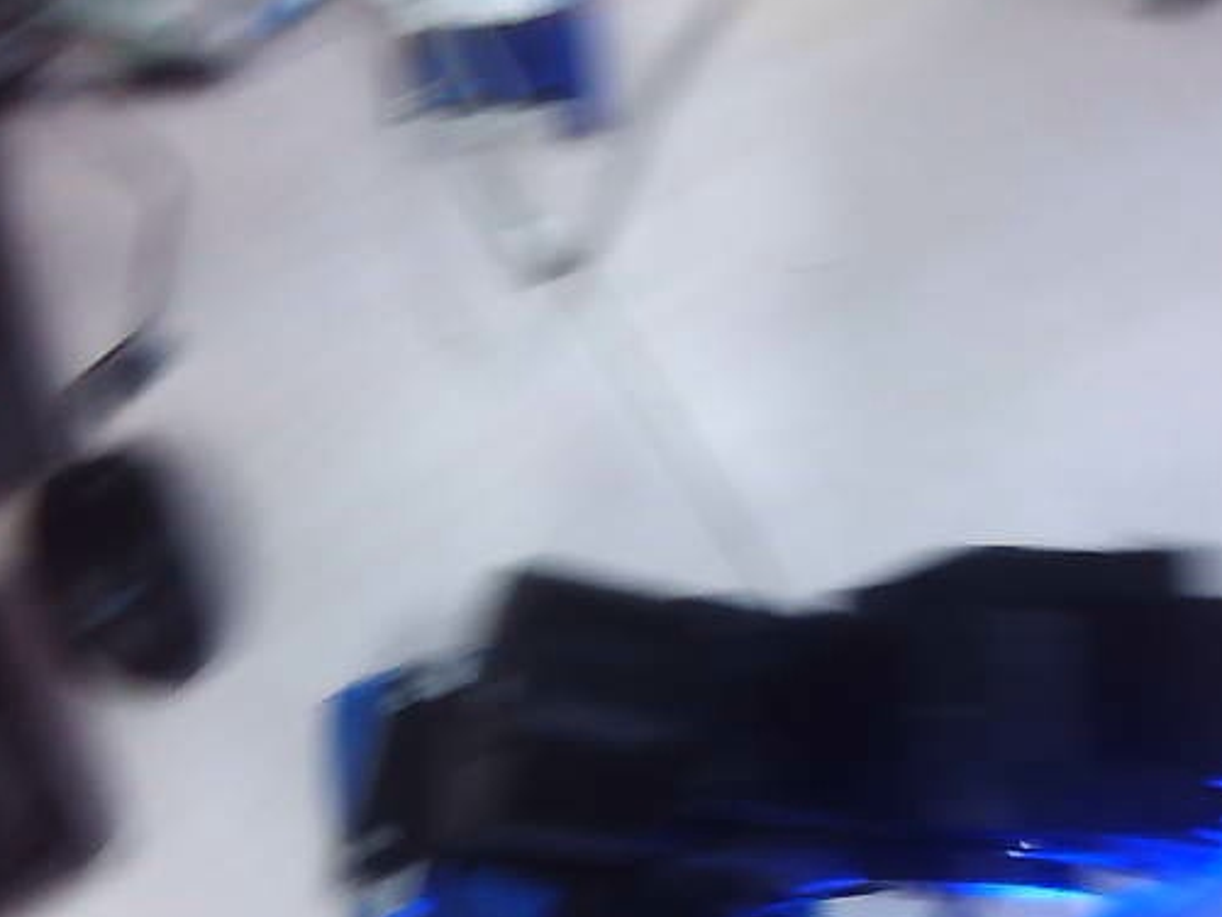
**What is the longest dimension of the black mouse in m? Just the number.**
0.101

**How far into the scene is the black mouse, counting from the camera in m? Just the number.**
0.437

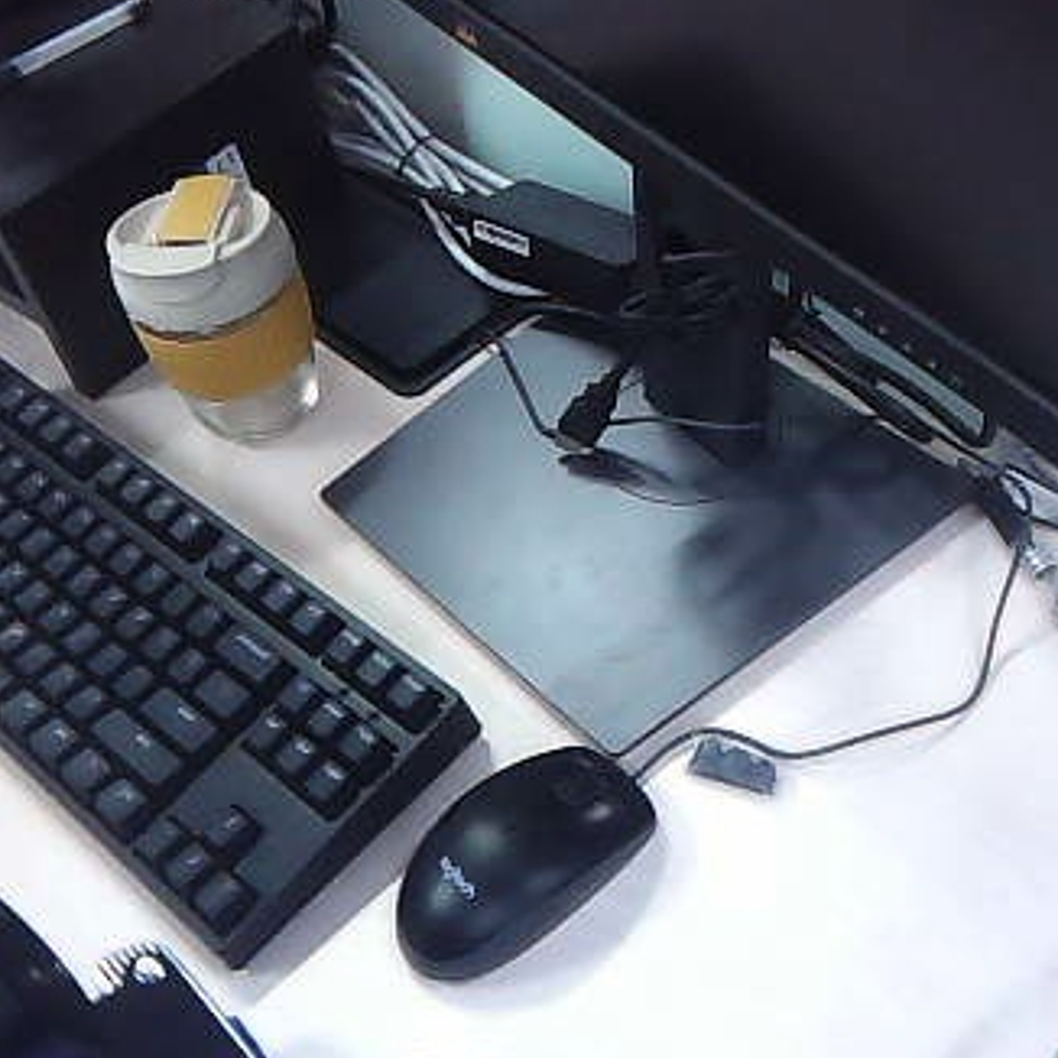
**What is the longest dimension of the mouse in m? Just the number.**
0.109

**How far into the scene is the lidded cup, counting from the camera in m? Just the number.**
0.690

